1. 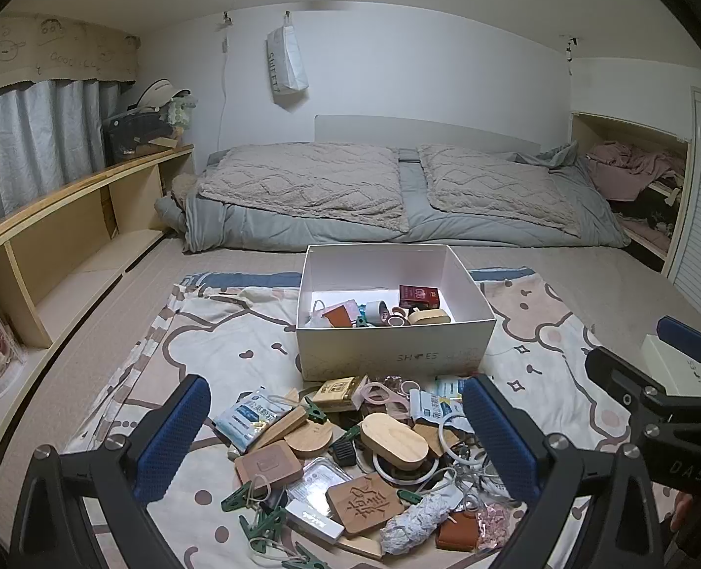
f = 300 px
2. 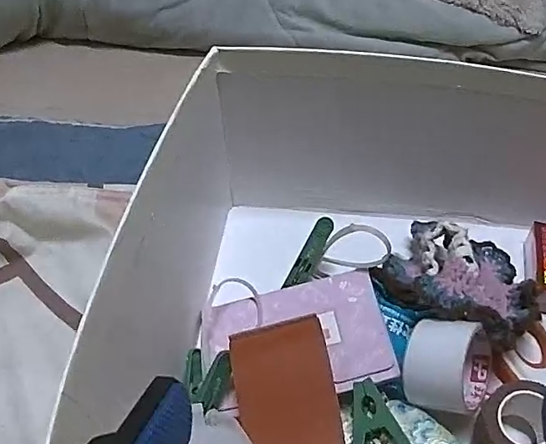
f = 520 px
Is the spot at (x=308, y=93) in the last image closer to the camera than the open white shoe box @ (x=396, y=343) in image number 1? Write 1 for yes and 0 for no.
1
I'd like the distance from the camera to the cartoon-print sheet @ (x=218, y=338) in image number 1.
roughly 53.2 cm
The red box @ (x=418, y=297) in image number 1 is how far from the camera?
roughly 63.5 cm
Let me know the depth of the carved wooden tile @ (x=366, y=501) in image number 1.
roughly 27.2 cm
